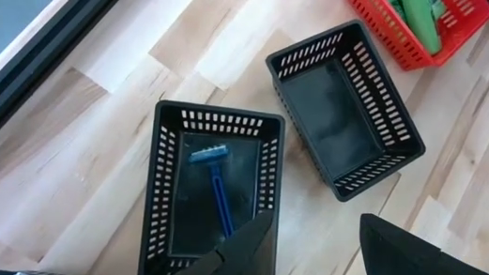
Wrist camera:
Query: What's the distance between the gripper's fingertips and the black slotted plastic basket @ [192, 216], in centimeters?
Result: 22.6cm.
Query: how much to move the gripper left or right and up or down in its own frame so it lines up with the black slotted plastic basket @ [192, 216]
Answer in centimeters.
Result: Left by 11.0cm / down by 9.1cm.
